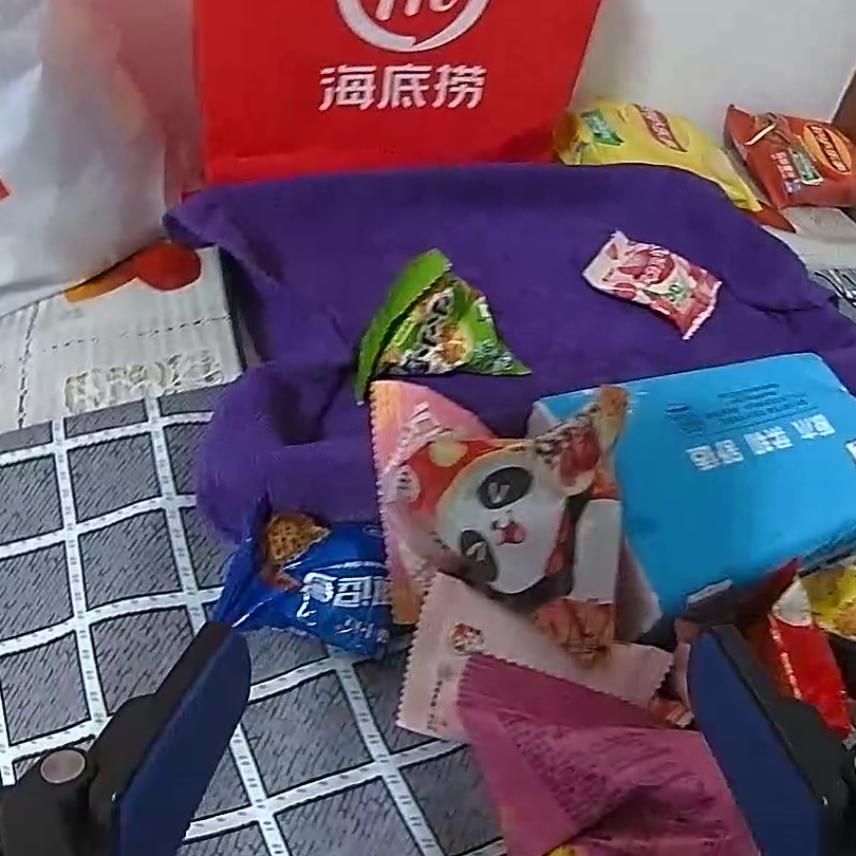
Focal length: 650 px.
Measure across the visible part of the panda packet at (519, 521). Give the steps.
Actual size ≈ 7.1 cm
Edge pixels: (383, 516), (621, 526)
Size in pixels = √((621 − 383)² + (526 − 516)²) = 238 px
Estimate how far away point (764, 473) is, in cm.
21.5
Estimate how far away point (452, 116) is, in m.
0.349
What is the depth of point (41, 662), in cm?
18.0
